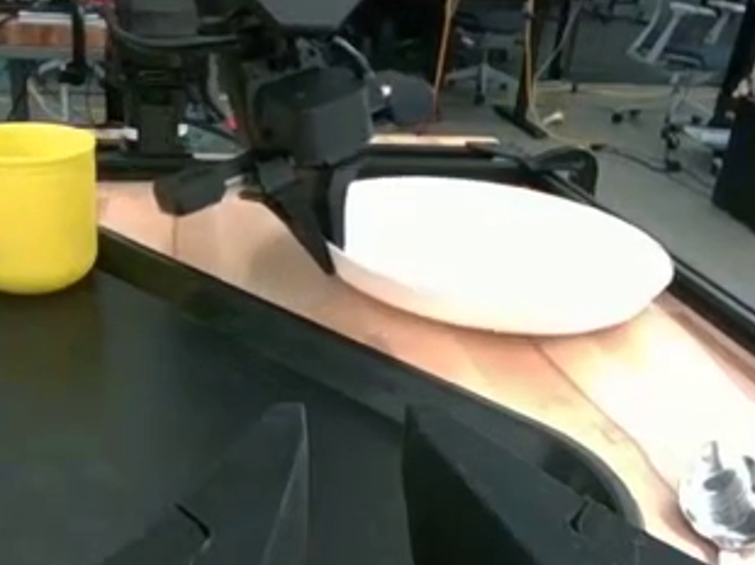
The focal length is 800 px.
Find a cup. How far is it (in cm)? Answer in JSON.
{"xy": [20, 220], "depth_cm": 47.3}
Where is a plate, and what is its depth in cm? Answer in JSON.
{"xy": [498, 256], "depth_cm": 60.3}
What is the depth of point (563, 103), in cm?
464.5
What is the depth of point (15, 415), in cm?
39.1
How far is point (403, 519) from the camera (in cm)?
33.8
